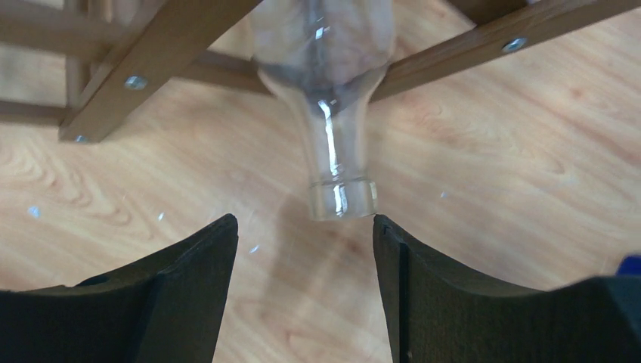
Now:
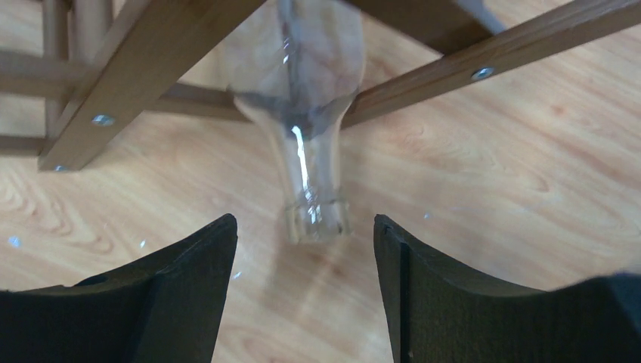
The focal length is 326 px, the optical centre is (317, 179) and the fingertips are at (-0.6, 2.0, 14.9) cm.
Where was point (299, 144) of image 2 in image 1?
[327, 123]
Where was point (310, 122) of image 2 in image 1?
[337, 100]
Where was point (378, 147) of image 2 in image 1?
[397, 126]
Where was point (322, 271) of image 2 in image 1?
[338, 247]
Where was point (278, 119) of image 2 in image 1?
[305, 95]
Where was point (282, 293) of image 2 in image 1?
[297, 267]
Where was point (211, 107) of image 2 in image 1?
[235, 76]
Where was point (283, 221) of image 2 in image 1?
[302, 198]
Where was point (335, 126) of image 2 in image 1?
[363, 104]
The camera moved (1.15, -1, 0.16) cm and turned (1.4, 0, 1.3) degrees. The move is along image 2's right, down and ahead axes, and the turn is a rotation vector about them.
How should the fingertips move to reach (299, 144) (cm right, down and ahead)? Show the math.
Same point in image 1: (327, 123)
Lens distortion: small
With the camera's turn undone = (327, 123) rotated by (-1.4, 0, -1.3) degrees = (326, 131)
Disparity in x = 326 - 299 = 27 px
Pixels from centre = 326 - 317 = 9 px
Depth = (focal length * move right - pixels from centre * move ahead) / disparity = (326 * 1.15 - 9 * 0.16) / 27 = (374.9 - 1.44) / 27 = 373.46 / 27 = 13.8 cm
Right of the camera = (x - centre x) * depth / focal length = (299 - 317) * 13.8 / 326 = -0.8 cm
Down from the camera = (y - centre y) * depth / focal length = (144 - 179) * 13.8 / 326 = -1.5 cm
Offset = (right, down, depth) - fingertips = (-0.8, -1.5, 13.8) - (-0.6, 2.0, 14.9) = (-0.2, -3.5, -1.1) cm
Between the fingers? no
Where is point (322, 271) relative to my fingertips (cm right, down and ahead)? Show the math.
Same point in image 1: (338, 247)
Lens distortion: small
With the camera's turn undone = (338, 247) rotated by (-1.4, 0, -1.3) degrees = (340, 255)
Disparity in x = 340 - 322 = 18 px
Pixels from centre = 340 - 317 = 23 px
Depth = (focal length * move right - pixels from centre * move ahead) / disparity = (326 * 1.15 - 23 * 0.16) / 18 = (374.9 - 3.68) / 18 = 371.22 / 18 = 20.6 cm
Right of the camera = (x - centre x) * depth / focal length = (322 - 317) * 20.6 / 326 = 0.3 cm
Down from the camera = (y - centre y) * depth / focal length = (271 - 179) * 20.6 / 326 = 5.8 cm
Offset = (right, down, depth) - fingertips = (0.3, 5.8, 20.6) - (-0.6, 2.0, 14.9) = (0.9, 3.8, 5.7) cm
Between the fingers? no
